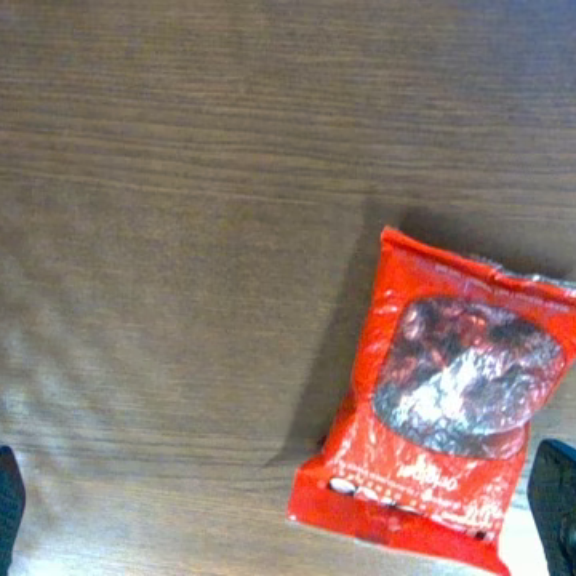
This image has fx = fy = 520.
Counting only the direction the gripper points, the red snack bag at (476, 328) is ahead of the jaw tips by 14.2 cm.
The left/right gap between the gripper fingers and the red snack bag measures 9.3 cm to the right.
